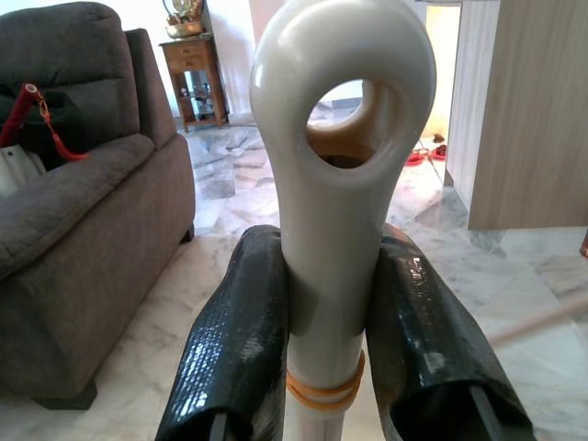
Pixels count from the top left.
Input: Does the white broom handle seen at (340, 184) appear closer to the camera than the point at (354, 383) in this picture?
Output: yes
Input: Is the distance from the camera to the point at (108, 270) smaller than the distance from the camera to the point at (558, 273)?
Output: yes
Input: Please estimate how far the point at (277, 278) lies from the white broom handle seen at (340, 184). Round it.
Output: ~2 centimetres
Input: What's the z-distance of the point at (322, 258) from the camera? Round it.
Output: ~7 centimetres
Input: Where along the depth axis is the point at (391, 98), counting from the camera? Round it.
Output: ~6 centimetres
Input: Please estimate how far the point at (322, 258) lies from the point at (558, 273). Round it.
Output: ~137 centimetres
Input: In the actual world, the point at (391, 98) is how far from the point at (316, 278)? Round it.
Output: ~4 centimetres
